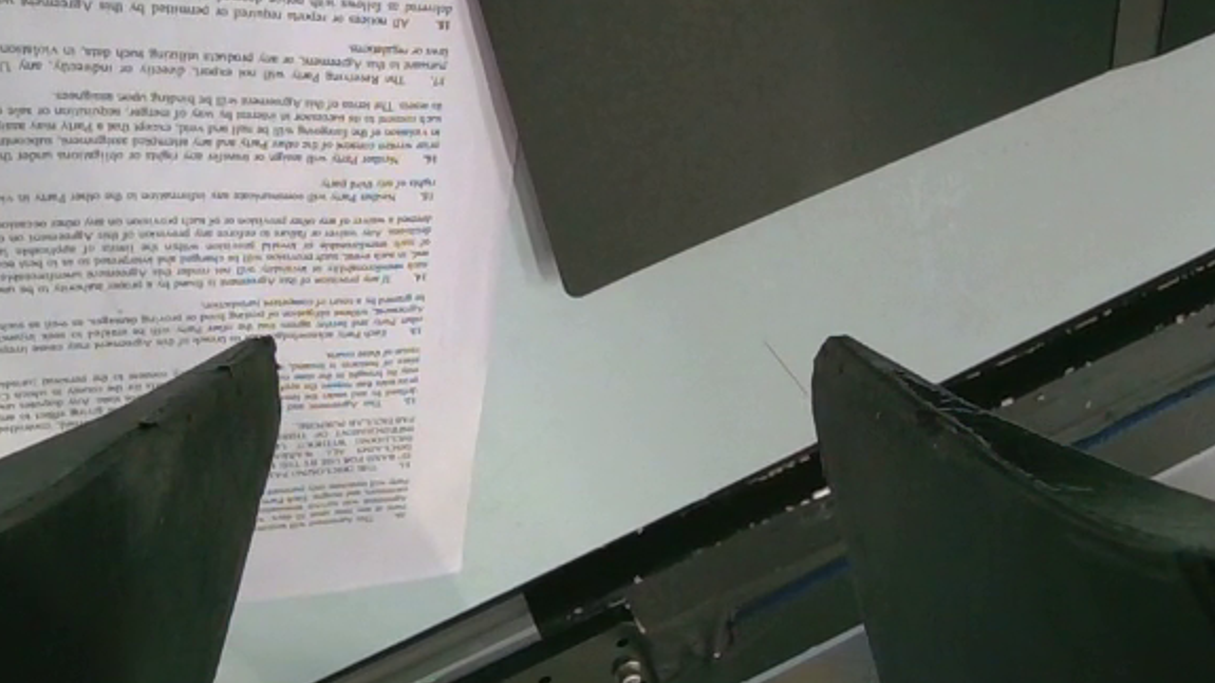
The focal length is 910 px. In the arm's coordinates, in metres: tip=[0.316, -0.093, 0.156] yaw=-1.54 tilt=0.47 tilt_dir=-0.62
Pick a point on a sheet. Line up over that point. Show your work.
Sheet: pixel (75, 94)
Going straight down, the gripper lands at: (402, 83)
Error right in the image ≈ -0.088 m
Error up in the image ≈ 0.007 m
Image right, in the arm's axes = (cos(yaw), sin(yaw)) = (cos(-1.54), sin(-1.54)) = (0.031, -1.000)
Image up, in the arm's axes = (-sin(yaw), cos(yaw)) = (1.000, 0.031)
Move = error right × image right + error up × image up = -0.088 × (0.031, -1.000) + 0.007 × (1.000, 0.031) = (0.004, 0.088) m
New position = tip + move = (0.316, -0.093) + (0.004, 0.088) = (0.320, -0.005) m
Distance to move = √(0.004² + 0.088²) = 0.088 m
Lined up to begin with (within 0.02 m)? 0.088 ≥ 0.02, so no
